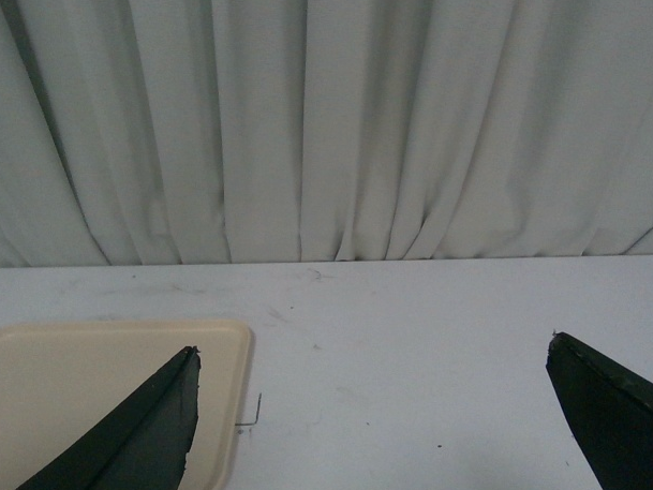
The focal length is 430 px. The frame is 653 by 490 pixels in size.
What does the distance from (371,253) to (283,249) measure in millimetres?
125

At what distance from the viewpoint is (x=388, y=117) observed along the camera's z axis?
0.497 m

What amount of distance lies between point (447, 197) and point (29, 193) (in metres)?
0.528

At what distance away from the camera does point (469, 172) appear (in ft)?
1.734

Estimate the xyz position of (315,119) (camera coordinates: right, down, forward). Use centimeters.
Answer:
(-1.2, -13.8, 47.3)

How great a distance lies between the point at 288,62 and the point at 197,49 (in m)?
0.095

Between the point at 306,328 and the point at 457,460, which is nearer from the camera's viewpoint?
the point at 457,460

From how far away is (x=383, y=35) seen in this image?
0.451 meters

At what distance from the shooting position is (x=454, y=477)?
0.340m

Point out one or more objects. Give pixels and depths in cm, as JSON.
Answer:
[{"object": "plate", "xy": [85, 387], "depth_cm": 42.1}]

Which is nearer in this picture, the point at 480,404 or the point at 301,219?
the point at 480,404

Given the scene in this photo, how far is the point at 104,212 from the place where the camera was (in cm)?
55.8

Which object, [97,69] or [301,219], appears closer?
[97,69]

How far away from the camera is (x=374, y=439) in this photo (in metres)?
0.371

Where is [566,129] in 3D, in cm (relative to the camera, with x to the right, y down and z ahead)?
(28.0, -13.5, 50.0)

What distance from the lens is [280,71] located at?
0.455m

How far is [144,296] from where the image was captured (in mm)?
556

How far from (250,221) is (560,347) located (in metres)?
0.499
